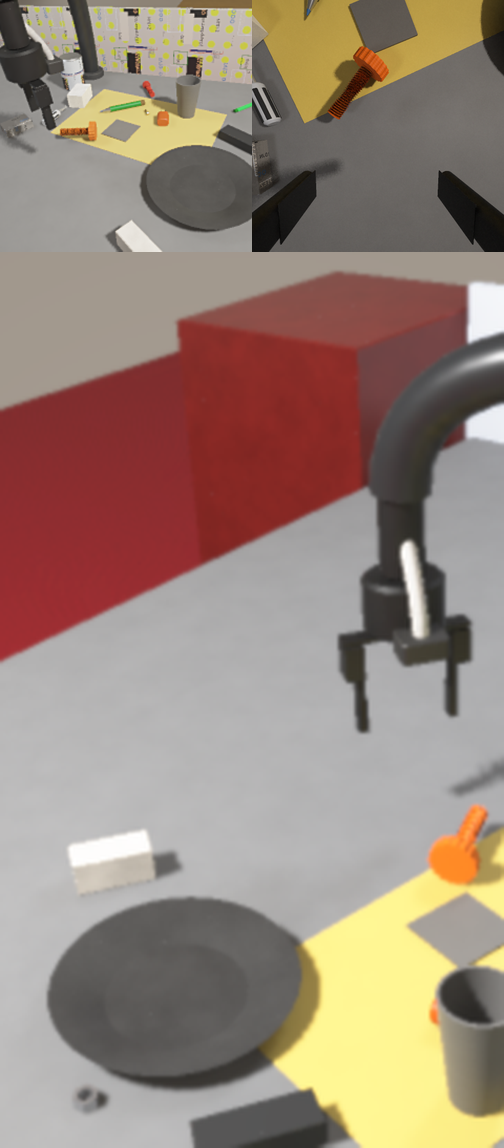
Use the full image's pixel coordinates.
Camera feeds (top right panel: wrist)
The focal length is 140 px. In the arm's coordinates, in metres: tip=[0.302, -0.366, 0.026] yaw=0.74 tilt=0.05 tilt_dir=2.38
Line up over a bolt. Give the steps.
Bolt: at (360, 79)
Where the gripper would land: (377, 148)
Offset right in the image ~ -0.021 m
Offset up in the image ~ 0.094 m
Image right, in the arm's axes = (cos(yaw), sin(yaw)) = (cos(0.74), sin(0.74)) = (0.738, 0.674)
Image up, in the arm's axes = (-sin(yaw), cos(yaw)) = (-0.674, 0.738)
Move = offset right * image right + offset up * image up = -0.021 * (0.738, 0.674) + 0.094 * (-0.674, 0.738) = (-0.079, 0.055) m
New position = tip + move = (0.302, -0.366) + (-0.079, 0.055) = (0.223, -0.311) m
Length of the move = sqrt((-0.079)**2 + 0.055**2) = 0.096 m
Lined up already (within 0.02 m)? 0.096 >= 0.02, so no
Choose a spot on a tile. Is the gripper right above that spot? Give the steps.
Tile: at (383, 22)
Where the gripper would land: (377, 148)
Offset right in the image ~ 0.008 m
Offset up in the image ~ 0.181 m
Image right, in the arm's axes = (cos(yaw), sin(yaw)) = (cos(0.74), sin(0.74)) = (0.738, 0.674)
Image up, in the arm's axes = (-sin(yaw), cos(yaw)) = (-0.674, 0.738)
Move = offset right * image right + offset up * image up = 0.008 * (0.738, 0.674) + 0.181 * (-0.674, 0.738) = (-0.116, 0.139) m
New position = tip + move = (0.302, -0.366) + (-0.116, 0.139) = (0.186, -0.227) m
Length of the move = sqrt((-0.116)**2 + 0.139**2) = 0.181 m
Lined up (within 0.02 m)? 0.181 >= 0.02, so no
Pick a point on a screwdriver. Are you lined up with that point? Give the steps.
Screwdriver: at (261, 98)
Where the gripper would land: (377, 148)
Offset right in the image ~ -0.155 m
Offset up in the image ~ 0.072 m
Image right, in the arm's axes = (cos(yaw), sin(yaw)) = (cos(0.74), sin(0.74)) = (0.738, 0.674)
Image up, in the arm's axes = (-sin(yaw), cos(yaw)) = (-0.674, 0.738)
Move = offset right * image right + offset up * image up = -0.155 * (0.738, 0.674) + 0.072 * (-0.674, 0.738) = (-0.163, -0.051) m
New position = tip + move = (0.302, -0.366) + (-0.163, -0.051) = (0.139, -0.417) m
Length of the move = sqrt((-0.163)**2 + (-0.051)**2) = 0.171 m
Lined up (within 0.02 m)? 0.171 >= 0.02, so no
